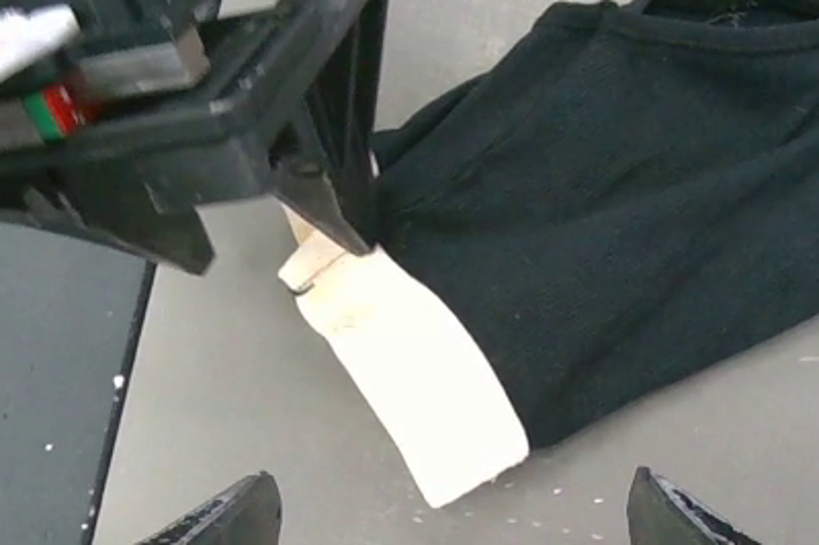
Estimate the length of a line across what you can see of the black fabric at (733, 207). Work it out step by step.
Actual size ≈ 12.2 cm
Edge pixels: (633, 3), (791, 324)
Size in pixels = √((791 - 633)² + (324 - 3)²) = 358 px
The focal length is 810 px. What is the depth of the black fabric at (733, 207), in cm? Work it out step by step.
Distance = focal length × actual size / size in pixels = 810 × 12.2 / 358 = 27.6 cm
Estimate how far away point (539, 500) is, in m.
0.274
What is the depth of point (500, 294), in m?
0.260
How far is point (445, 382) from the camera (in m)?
0.256
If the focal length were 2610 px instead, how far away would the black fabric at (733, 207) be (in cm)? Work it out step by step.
Distance = focal length × actual size / size in pixels = 2610 × 12.2 / 358 = 88.9 cm
